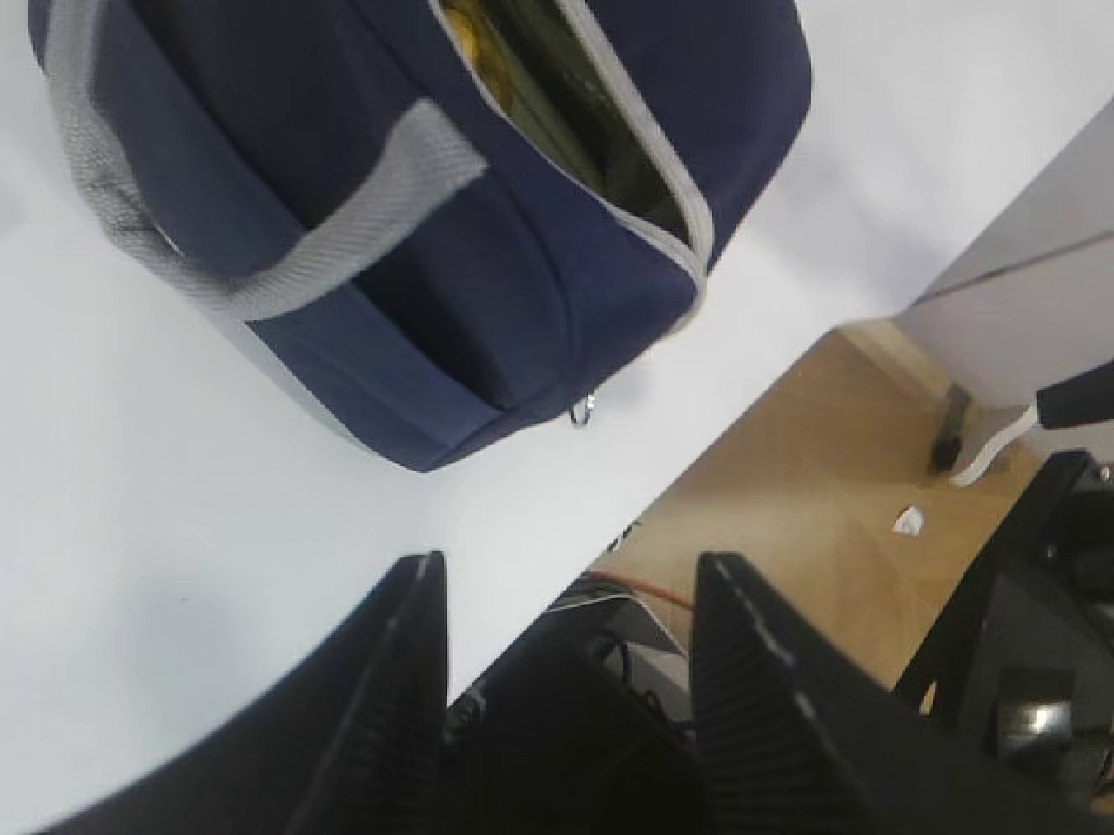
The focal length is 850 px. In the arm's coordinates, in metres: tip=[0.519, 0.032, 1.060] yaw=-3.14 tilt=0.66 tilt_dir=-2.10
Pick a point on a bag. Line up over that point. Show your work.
Bag: pixel (437, 261)
Spot straight below the gripper: (331, 579)
Gap right in the picture: about 0.005 m
Gap up in the picture: about 0.095 m
Picture right, in the arm's axes = (cos(yaw), sin(yaw)) = (cos(-3.14), sin(-3.14)) = (-1.000, -0.002)
Picture up, in the arm's axes = (-sin(yaw), cos(yaw)) = (0.002, -1.000)
Move = gap right * picture right + gap up * picture up = 0.005 * (-1.000, -0.002) + 0.095 * (0.002, -1.000) = (-0.005, -0.095) m
Target = tip + move = (0.519, 0.032) + (-0.005, -0.095) = (0.514, -0.063) m
Length of the move = sqrt((-0.005)^2 + (-0.095)^2) = 0.095 m
Lined up before the move (within 0.02 m)? 0.095 >= 0.02, so no
